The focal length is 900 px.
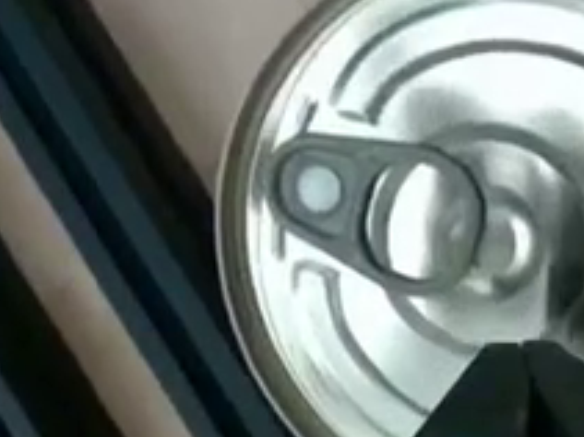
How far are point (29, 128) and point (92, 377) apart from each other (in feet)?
0.197

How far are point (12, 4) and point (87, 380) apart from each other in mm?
83

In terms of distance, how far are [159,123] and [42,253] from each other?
0.044 meters

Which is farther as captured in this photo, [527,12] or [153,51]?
[153,51]

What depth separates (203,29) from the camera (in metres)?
0.179

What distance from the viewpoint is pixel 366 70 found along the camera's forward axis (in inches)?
5.11

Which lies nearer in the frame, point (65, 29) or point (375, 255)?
point (375, 255)

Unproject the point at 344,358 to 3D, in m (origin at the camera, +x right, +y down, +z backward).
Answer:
(0.008, 0.021, -0.136)

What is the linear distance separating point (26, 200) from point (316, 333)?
9.5 centimetres

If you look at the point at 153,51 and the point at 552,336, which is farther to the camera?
the point at 153,51

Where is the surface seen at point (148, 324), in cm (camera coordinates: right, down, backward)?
(-2.7, 2.1, -17.9)

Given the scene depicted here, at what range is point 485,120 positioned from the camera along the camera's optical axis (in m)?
0.126

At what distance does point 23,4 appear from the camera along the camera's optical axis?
0.600ft

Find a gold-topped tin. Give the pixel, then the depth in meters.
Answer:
(532, 211), 0.125 meters

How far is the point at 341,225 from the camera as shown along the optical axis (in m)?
0.131

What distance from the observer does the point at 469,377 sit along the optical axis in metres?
0.089

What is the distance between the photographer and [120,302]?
0.181m

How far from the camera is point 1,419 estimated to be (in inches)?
8.18
